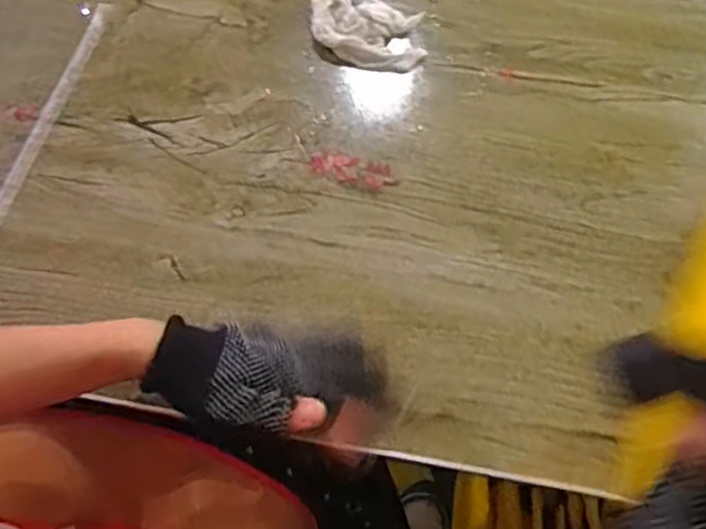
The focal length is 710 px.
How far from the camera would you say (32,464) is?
539mm

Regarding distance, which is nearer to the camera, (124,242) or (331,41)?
(124,242)

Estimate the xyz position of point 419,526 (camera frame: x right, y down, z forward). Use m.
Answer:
(0.082, 0.315, 0.873)

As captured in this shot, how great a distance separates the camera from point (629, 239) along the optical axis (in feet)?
1.84

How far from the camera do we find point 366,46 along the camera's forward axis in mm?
622

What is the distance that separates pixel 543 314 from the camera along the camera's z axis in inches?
21.20

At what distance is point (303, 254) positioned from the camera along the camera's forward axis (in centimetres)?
55.7

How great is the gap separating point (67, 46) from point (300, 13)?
8.35 inches

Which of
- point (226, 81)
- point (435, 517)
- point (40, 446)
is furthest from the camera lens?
point (435, 517)

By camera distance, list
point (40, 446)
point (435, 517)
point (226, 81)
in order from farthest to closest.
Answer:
point (435, 517) > point (226, 81) > point (40, 446)

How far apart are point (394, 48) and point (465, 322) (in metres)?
0.26

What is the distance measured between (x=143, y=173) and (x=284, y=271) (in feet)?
0.49

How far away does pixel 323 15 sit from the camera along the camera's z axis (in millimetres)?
622

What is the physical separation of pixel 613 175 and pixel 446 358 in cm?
21.6

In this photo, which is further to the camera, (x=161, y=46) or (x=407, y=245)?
(x=161, y=46)

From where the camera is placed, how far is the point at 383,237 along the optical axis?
56.2cm

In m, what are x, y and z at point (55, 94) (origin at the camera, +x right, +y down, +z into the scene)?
(-0.257, -0.147, 0.617)

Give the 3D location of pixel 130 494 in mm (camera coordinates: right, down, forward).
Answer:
(-165, 171, 547)

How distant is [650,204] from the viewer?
57.2 centimetres

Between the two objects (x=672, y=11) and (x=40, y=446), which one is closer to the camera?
(x=40, y=446)

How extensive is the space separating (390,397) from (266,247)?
0.15m

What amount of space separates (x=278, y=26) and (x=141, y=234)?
0.23 metres

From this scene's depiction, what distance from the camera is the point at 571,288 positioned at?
0.55m
